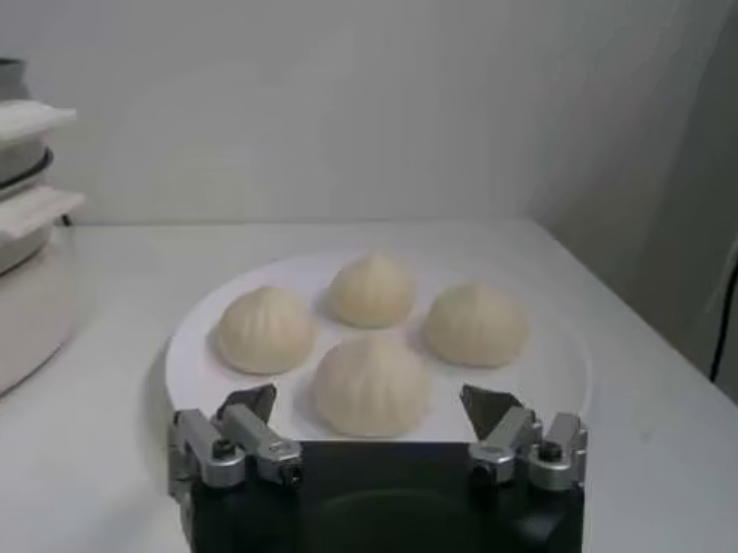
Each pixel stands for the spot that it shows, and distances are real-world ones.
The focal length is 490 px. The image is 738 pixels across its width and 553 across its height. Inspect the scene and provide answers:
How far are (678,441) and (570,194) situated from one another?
0.372 m

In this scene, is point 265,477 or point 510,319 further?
point 510,319

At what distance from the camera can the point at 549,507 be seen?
140mm

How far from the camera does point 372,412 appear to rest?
293mm

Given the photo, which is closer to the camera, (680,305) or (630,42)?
(630,42)

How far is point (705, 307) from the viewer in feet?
2.385

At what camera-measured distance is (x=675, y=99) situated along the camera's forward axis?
0.599 metres

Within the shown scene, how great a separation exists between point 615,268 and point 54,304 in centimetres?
66.7

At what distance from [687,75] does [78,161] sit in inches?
28.84

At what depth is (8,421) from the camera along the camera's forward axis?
0.332 m

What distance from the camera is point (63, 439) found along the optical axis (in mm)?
320

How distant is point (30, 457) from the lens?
1.003 ft

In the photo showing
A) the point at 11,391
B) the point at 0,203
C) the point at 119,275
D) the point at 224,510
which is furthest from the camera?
the point at 119,275

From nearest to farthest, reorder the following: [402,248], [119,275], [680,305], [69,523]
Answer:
[69,523] → [119,275] → [402,248] → [680,305]

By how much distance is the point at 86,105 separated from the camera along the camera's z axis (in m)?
0.558

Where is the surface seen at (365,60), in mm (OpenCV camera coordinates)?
(-4, -244, 558)

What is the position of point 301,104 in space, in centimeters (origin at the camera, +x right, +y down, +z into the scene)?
(-8.0, -20.1, 57.3)

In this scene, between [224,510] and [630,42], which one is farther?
[630,42]

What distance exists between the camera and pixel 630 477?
31.2cm

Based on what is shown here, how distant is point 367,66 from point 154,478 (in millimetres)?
469

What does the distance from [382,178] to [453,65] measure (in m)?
0.151

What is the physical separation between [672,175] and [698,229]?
92mm

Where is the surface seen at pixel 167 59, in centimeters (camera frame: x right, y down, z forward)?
(-22.8, -24.5, 54.5)
